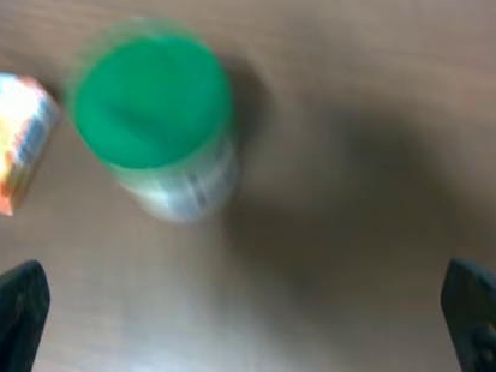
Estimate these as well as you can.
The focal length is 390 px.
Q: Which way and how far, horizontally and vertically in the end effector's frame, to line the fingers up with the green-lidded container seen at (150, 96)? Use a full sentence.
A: The sideways and vertical offset from the gripper's axis to the green-lidded container seen at (150, 96) is 3.8 centimetres left and 2.6 centimetres up.
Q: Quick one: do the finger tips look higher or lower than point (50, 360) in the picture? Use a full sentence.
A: In the picture, the finger tips appear higher than point (50, 360).
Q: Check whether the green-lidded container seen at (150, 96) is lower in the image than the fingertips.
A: No.
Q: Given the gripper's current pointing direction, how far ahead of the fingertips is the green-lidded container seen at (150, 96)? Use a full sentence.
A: Measured along the approach axis, the fingertips are short of the green-lidded container by 8.4 centimetres.
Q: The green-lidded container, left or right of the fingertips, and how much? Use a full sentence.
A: To be in line with the green-lidded container, the fingertips should slide 3.8 centimetres left.
